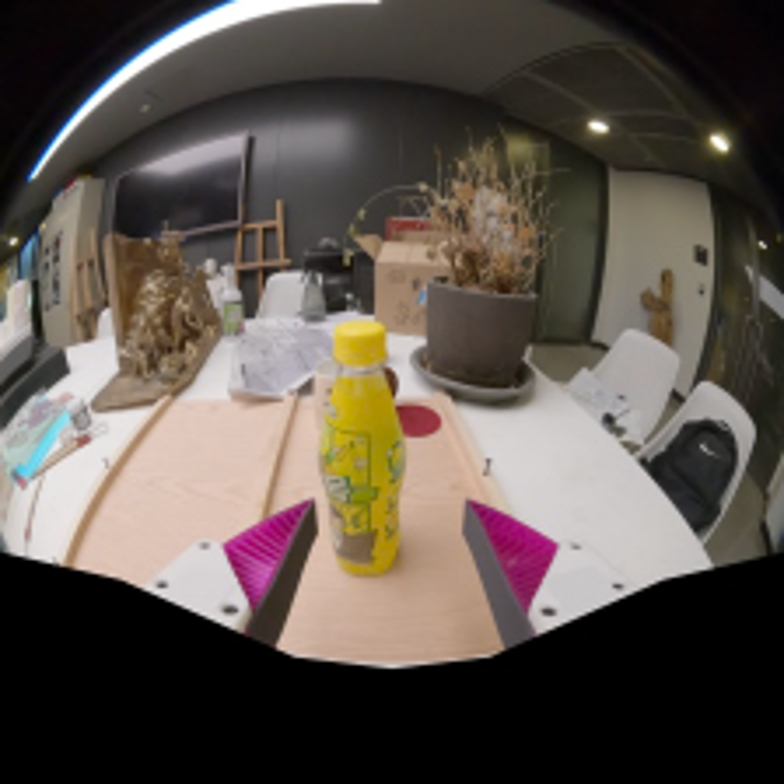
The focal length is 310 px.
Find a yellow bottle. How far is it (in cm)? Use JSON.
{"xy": [362, 446], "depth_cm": 18.3}
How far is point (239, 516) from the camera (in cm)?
29.6
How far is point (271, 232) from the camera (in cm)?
213.7
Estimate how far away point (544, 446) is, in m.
0.45
